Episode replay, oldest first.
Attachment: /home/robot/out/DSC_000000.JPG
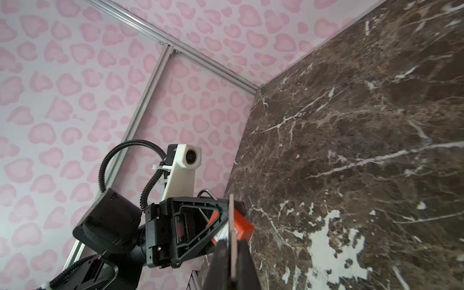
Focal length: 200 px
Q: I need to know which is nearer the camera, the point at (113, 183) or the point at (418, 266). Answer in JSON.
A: {"value": "point at (418, 266)"}
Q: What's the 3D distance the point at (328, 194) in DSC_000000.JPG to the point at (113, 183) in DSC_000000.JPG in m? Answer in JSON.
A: {"value_m": 0.674}
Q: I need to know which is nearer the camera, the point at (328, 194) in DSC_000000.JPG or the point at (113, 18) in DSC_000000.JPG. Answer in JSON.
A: {"value": "point at (328, 194) in DSC_000000.JPG"}
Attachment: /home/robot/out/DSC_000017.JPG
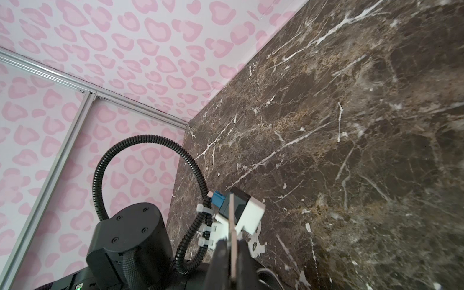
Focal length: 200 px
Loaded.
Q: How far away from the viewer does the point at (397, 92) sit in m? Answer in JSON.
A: {"value_m": 0.220}
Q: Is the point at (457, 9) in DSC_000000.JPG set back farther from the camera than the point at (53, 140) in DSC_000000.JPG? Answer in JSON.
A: {"value": false}
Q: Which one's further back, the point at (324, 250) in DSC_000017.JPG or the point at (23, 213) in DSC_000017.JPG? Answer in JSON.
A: {"value": "point at (23, 213) in DSC_000017.JPG"}
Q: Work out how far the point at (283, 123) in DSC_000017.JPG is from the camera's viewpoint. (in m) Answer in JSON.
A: {"value_m": 0.363}
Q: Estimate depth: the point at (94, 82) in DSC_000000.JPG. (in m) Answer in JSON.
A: {"value_m": 0.687}
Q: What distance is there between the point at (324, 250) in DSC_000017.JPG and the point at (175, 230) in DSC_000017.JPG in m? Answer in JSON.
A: {"value_m": 0.534}
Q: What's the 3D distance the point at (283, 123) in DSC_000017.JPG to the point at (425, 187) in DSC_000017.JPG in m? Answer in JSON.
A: {"value_m": 0.211}
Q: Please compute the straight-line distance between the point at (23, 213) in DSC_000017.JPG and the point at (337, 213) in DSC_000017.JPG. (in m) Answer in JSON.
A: {"value_m": 0.855}
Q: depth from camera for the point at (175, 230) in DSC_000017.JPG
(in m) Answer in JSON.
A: {"value_m": 0.660}
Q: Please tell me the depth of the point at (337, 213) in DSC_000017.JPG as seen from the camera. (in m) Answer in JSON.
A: {"value_m": 0.241}
